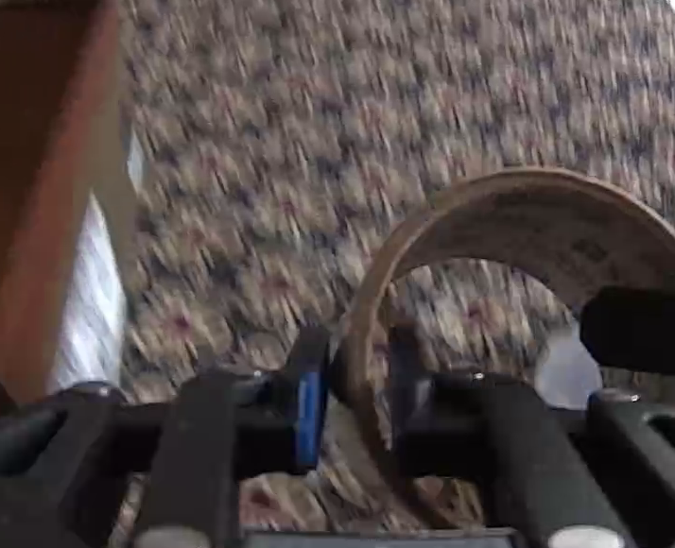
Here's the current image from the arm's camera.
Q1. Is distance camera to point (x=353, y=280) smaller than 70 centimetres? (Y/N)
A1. Y.

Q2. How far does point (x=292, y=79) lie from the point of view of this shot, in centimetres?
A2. 40 centimetres.

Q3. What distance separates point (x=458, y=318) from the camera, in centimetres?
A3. 30 centimetres.

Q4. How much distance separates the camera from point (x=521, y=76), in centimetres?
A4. 41 centimetres.

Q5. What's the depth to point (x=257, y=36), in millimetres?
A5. 431 millimetres.

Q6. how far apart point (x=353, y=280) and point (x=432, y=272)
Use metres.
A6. 0.04 metres.

